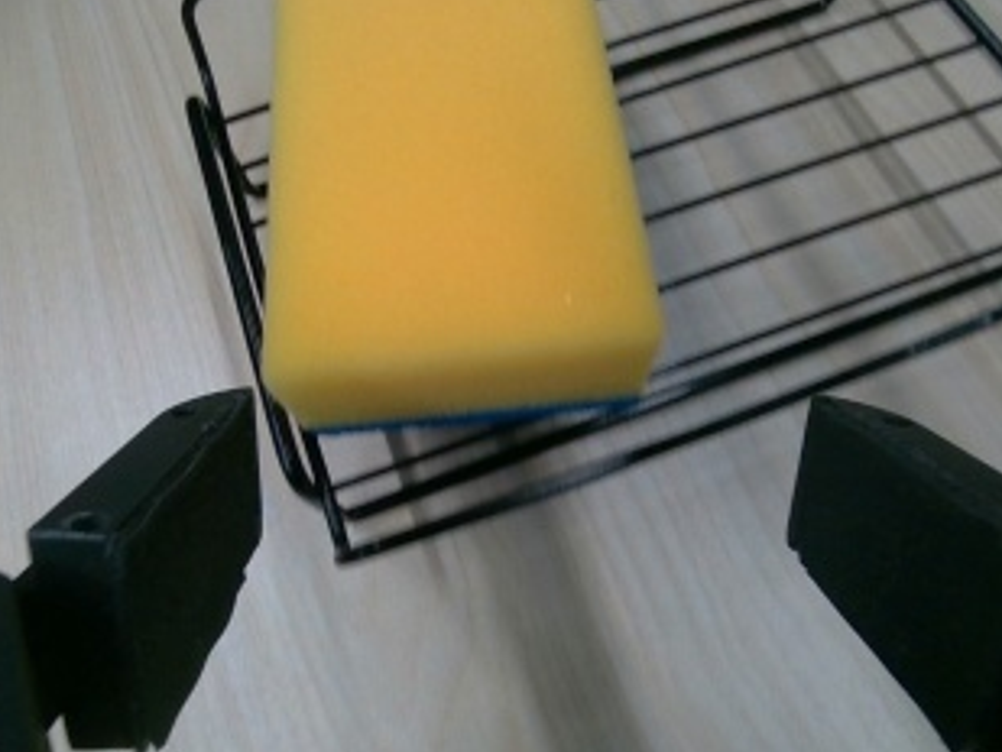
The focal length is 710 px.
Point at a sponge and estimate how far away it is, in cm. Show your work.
Pixel: (452, 196)
Opposite edges: (270, 210), (637, 210)
Apparent span = 637 - 270 = 367 px
Physical span ≈ 6.7 cm
Depth = focal length × physical span / apparent span = 710 × 6.7 / 367 = 13.0 cm
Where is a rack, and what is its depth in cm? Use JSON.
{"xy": [890, 196], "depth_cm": 20.2}
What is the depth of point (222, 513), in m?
0.081
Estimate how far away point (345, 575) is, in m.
0.173
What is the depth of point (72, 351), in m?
0.203
